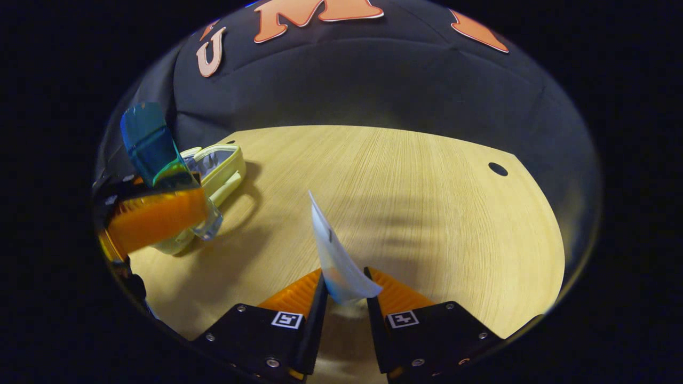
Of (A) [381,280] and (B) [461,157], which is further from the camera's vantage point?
(B) [461,157]

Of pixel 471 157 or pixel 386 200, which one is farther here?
pixel 471 157

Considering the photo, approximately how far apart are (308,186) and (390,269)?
19.2 centimetres

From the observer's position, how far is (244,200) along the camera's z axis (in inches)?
10.59

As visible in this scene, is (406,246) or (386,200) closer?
(406,246)

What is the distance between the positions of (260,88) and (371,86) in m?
0.35

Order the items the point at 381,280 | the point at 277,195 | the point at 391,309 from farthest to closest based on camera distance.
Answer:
1. the point at 277,195
2. the point at 381,280
3. the point at 391,309

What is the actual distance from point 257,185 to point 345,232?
20.5 cm

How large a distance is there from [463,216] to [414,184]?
10.1 centimetres

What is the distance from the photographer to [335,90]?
367 mm

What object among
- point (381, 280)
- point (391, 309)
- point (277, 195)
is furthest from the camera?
point (277, 195)

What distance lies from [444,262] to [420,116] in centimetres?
39.1

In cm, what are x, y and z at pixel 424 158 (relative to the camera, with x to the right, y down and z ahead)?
(17.0, -9.2, 31.8)

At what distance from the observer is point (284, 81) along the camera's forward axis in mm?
360

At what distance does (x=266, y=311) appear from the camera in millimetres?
64

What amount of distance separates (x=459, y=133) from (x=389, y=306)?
48.1cm

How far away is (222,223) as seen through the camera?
0.23m

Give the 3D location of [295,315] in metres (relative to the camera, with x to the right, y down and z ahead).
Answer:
(-0.025, 0.070, 0.066)

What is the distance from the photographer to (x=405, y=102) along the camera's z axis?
343 millimetres

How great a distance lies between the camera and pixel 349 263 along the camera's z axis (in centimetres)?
10.2

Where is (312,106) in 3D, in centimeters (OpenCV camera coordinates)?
(-8.9, -30.3, 43.0)

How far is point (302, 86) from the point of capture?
37.2cm

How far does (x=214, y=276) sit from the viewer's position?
16.2 centimetres
